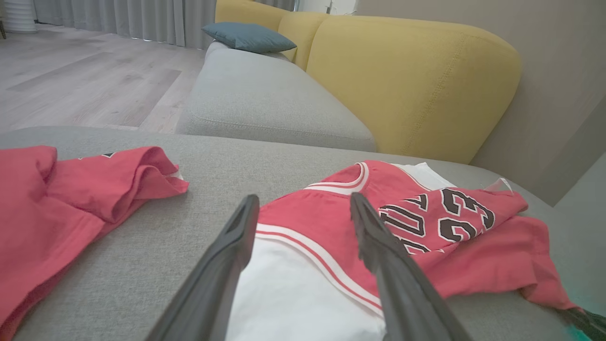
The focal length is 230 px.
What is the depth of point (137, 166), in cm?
19.6
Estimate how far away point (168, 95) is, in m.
1.473
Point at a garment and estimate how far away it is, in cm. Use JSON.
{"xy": [68, 199], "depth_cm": 18.2}
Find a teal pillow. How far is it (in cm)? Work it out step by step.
Position in the image: (247, 37)
Edge pixels: (203, 28), (296, 46)
Apparent span = √((296 − 203)² + (46 − 28)²) = 95 px
Real span ≈ 64.5 cm
Depth = focal length × real span ÷ apparent span = 230 × 64.5 ÷ 95 = 156.2 cm
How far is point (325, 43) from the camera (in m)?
1.254
